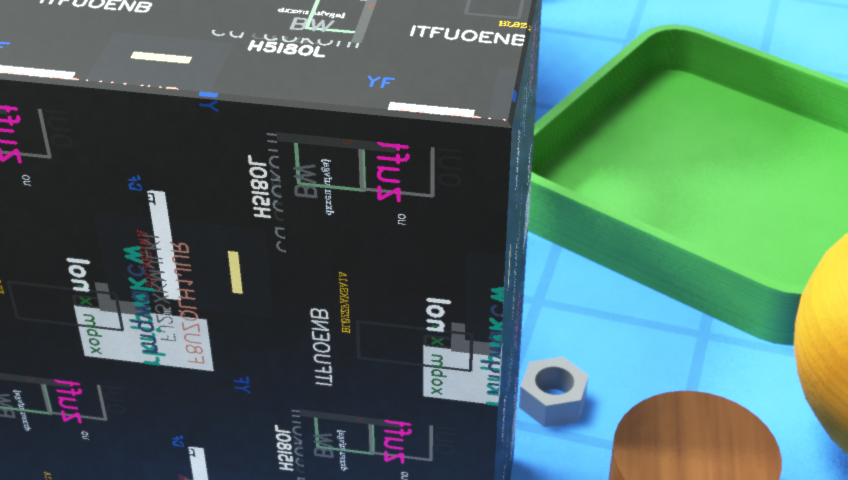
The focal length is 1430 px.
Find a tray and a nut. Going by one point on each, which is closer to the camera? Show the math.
Tray: at (699, 174), depth ≈ 44.7 cm
Nut: at (557, 379), depth ≈ 37.8 cm
Depths: 37.8 < 44.7
Closer to the camera: nut
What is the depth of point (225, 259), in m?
0.257
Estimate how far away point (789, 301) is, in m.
0.383
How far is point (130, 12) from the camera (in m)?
0.253
